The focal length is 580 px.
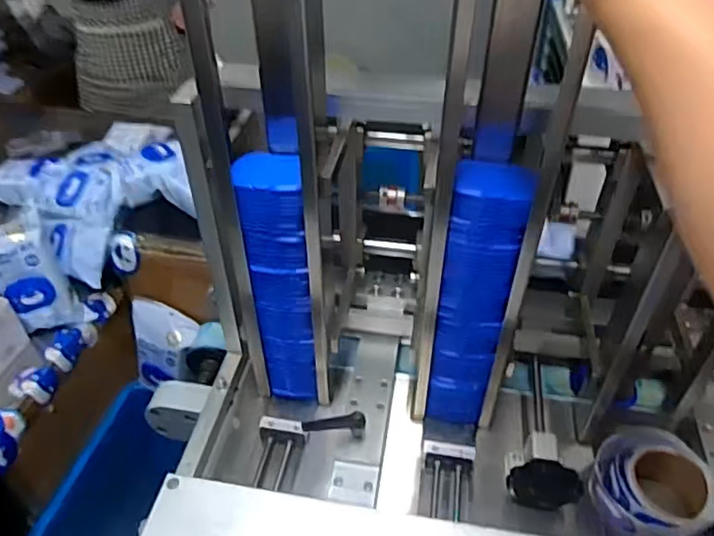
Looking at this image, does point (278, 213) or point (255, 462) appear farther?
point (255, 462)

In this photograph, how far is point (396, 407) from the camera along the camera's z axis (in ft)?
2.58

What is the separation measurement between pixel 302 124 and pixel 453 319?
26.2cm

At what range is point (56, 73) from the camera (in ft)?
6.71

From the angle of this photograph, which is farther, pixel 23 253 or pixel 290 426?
pixel 23 253

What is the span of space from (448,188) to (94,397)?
3.257 feet

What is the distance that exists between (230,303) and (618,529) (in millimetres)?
488

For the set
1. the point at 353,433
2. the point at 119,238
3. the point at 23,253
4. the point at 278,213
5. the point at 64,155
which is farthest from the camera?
the point at 64,155

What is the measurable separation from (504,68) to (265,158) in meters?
0.24

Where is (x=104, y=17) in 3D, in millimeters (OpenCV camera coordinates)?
(-749, -742, 1708)

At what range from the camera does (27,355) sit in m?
1.05

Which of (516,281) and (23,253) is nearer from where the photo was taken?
(516,281)

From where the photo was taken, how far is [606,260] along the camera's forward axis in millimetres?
677

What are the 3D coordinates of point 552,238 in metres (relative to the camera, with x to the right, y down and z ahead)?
(0.362, -0.055, 1.079)

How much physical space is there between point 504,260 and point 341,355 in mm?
323

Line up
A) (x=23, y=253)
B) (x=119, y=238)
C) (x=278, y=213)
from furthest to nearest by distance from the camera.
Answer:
(x=119, y=238) → (x=23, y=253) → (x=278, y=213)

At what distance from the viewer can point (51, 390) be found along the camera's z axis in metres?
1.01

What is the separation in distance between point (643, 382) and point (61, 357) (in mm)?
945

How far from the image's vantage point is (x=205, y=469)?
67.3cm

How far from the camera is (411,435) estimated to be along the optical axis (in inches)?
30.63

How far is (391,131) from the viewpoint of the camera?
24.79 inches

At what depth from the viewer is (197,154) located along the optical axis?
1.824ft

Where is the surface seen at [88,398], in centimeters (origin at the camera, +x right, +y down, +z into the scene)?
(-55.0, 26.7, 118.8)
